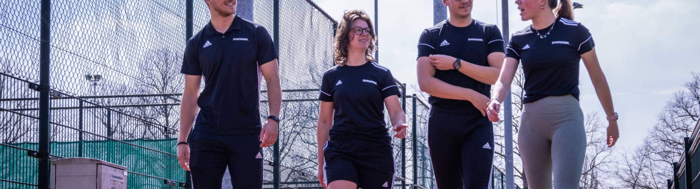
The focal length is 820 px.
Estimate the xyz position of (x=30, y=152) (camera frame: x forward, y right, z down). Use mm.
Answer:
(6758, -2639, 483)

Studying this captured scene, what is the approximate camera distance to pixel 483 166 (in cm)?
546

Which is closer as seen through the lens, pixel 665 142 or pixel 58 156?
pixel 58 156

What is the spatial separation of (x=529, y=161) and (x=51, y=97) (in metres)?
4.02

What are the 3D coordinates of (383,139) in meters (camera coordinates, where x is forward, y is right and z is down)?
(6.01, 0.25, 0.33)

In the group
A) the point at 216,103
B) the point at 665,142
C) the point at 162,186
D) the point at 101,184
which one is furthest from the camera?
the point at 665,142

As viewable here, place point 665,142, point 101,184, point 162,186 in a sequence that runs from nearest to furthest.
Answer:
point 101,184 < point 162,186 < point 665,142

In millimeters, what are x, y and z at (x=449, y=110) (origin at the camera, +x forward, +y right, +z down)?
(5703, 694, 115)

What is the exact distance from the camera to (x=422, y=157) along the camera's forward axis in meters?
16.0

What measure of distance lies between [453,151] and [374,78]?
2.85ft

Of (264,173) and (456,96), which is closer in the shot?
(456,96)

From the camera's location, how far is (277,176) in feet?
32.0

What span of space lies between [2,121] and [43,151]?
47 cm

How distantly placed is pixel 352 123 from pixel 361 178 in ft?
1.33

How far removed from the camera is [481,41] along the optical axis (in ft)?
19.3

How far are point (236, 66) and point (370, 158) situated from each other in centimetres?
121

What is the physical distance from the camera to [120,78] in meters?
7.57

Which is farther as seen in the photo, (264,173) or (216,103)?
(264,173)

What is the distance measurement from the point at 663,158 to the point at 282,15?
1232 inches

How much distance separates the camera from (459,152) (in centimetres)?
570

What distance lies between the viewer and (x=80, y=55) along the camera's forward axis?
7086mm

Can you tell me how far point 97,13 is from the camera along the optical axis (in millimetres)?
7281

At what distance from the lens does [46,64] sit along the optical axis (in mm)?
6766
